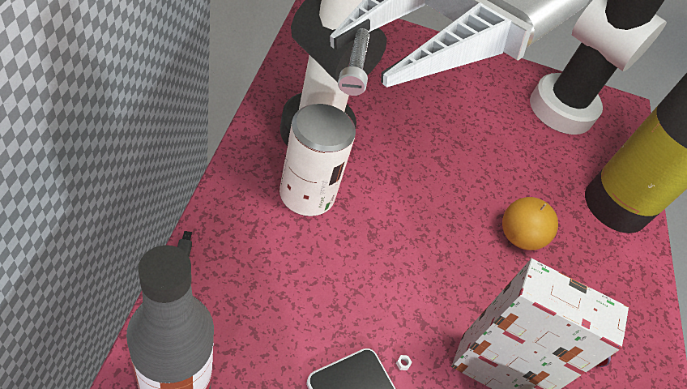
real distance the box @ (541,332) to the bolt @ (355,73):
30.2 centimeters.
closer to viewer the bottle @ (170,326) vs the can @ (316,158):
The bottle.
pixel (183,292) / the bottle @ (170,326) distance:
3.8 centimeters.
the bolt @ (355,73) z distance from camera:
30.0 centimeters.
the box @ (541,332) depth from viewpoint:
48.4 centimeters.
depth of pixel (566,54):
241.3 centimeters.
